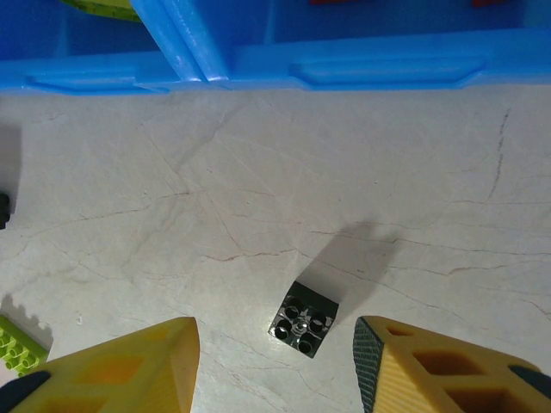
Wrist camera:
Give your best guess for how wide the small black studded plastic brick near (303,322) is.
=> About 31 mm.
